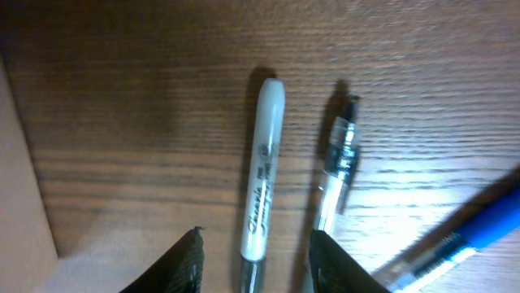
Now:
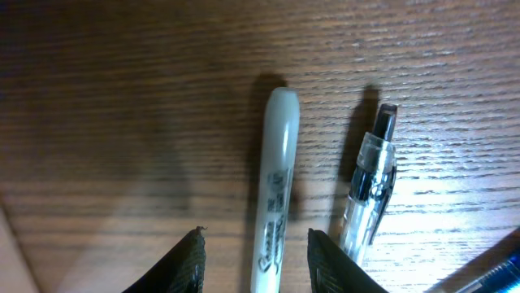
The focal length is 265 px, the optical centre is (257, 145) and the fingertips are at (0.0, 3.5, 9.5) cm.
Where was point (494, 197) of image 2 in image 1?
[441, 177]
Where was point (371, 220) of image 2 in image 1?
[342, 191]
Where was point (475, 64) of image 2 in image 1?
[421, 67]
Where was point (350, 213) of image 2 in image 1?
[325, 185]
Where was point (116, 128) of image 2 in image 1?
[138, 107]
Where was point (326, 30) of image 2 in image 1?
[307, 36]
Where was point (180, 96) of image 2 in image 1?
[192, 82]
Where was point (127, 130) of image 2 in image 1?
[147, 109]
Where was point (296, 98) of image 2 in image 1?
[283, 87]
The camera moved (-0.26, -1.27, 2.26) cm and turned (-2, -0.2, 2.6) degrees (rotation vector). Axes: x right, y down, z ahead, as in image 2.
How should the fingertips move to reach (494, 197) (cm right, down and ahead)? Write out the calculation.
Same point in image 1: (441, 177)
Lens distortion: small
Corrected for the turn = (441, 177) rotated by (2, 0.2, -2.6) degrees = (443, 159)
Disparity in x = 443 − 494 = -51 px
Pixels from centre = 443 − 257 = 186 px
Depth = (focal length × move right − pixels from centre × move ahead) / disparity = (265 × (-0.26) − 186 × 2.26) / (-51) = (-68.9 − 420.36) / (-51) = -489.26 / (-51) = 9.6 cm
Right of the camera = (x − centre x) × depth / focal length = (494 − 257) × 9.6 / 265 = 8.6 cm
Down from the camera = (y − centre y) × depth / focal length = (197 − 145) × 9.6 / 265 = 1.9 cm
From the fingertips = (right, down, depth) − fingertips = (8.6, 1.9, 9.6) − (0.0, 3.5, 9.5) = (8.6, -1.6, 0.1) cm
Between the fingers? no
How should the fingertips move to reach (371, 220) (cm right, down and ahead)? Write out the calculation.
Same point in image 1: (342, 191)
Lens distortion: small
Corrected for the turn = (342, 191) rotated by (2, 0.2, -2.6) degrees = (344, 178)
Disparity in y = 178 − 220 = -42 px
Pixels from centre = 178 − 145 = 33 px
Depth = (focal length × move down − pixels from centre × move ahead) / disparity = (265 × (-1.27) − 33 × 2.26) / (-42) = (-336.55 − 74.58) / (-42) = -411.13 / (-42) = 9.8 cm
Right of the camera = (x − centre x) × depth / focal length = (371 − 257) × 9.8 / 265 = 4.2 cm
Down from the camera = (y − centre y) × depth / focal length = (220 − 145) × 9.8 / 265 = 2.8 cm
From the fingertips = (right, down, depth) − fingertips = (4.2, 2.8, 9.8) − (0.0, 3.5, 9.5) = (4.2, -0.7, 0.3) cm
Between the fingers? maybe
